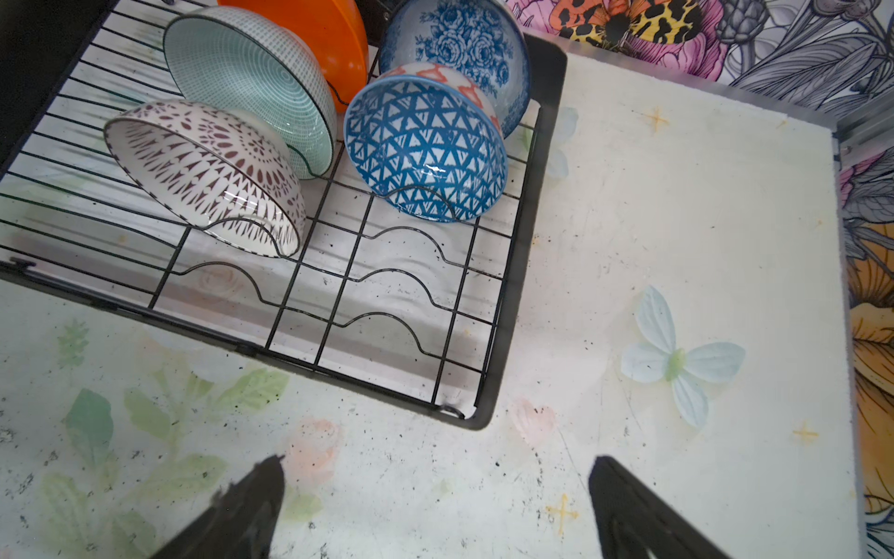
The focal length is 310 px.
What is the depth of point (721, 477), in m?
0.258
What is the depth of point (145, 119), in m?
0.157
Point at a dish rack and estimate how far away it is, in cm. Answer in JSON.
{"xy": [386, 311], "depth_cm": 25.9}
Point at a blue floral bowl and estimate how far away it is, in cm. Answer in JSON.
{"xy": [423, 142], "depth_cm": 26.1}
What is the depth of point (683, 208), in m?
0.310
